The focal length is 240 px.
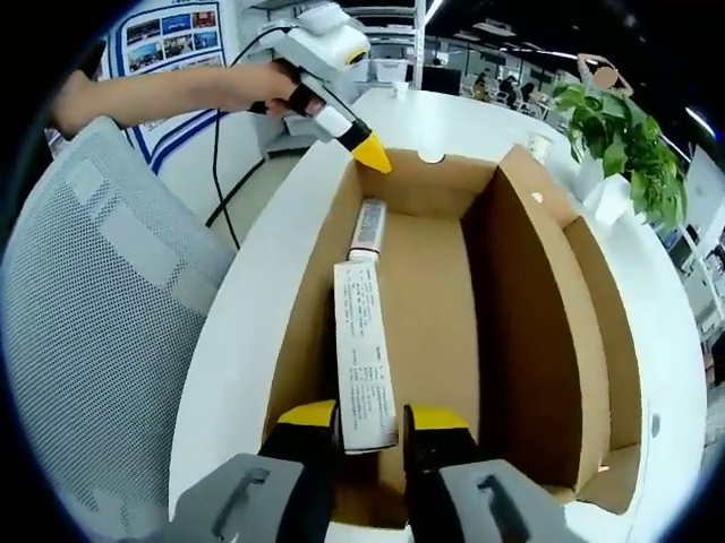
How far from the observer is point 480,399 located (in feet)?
0.544

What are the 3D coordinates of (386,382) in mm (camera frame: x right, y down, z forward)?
(7, 45, 111)

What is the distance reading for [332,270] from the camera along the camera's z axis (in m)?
0.177

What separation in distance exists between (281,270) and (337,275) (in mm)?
114

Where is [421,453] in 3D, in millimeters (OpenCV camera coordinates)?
(17, 55, 68)

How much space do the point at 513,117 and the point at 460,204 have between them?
3.878 feet

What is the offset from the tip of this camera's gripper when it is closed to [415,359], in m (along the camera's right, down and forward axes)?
(0.024, -0.001, 0.060)

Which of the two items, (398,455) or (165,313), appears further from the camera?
(165,313)

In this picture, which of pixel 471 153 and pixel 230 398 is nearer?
pixel 230 398

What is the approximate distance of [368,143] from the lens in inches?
7.81

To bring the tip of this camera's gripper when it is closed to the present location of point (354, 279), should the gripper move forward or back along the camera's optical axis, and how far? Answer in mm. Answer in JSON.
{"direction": "forward", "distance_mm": 26}

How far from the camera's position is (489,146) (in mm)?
472

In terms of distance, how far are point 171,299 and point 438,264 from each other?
28.7 centimetres

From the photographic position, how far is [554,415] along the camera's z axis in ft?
0.314

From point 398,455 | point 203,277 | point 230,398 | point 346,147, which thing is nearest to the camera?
point 398,455

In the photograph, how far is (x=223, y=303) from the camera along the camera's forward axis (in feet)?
0.722

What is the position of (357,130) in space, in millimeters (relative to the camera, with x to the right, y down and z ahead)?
(-13, -149, 185)

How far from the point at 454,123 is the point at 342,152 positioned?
0.424 m

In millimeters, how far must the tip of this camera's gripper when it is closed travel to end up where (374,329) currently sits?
36

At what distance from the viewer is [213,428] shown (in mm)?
149

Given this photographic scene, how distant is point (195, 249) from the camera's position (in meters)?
0.214

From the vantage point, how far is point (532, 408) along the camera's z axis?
0.119 metres

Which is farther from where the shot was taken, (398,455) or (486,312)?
(486,312)

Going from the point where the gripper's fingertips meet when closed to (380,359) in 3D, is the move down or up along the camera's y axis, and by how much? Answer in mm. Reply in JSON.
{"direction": "up", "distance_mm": 21}

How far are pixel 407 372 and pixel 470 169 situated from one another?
0.211 m

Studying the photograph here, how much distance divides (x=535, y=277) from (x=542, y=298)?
0.018 metres

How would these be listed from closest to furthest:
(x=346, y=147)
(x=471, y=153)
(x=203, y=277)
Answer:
(x=346, y=147)
(x=203, y=277)
(x=471, y=153)
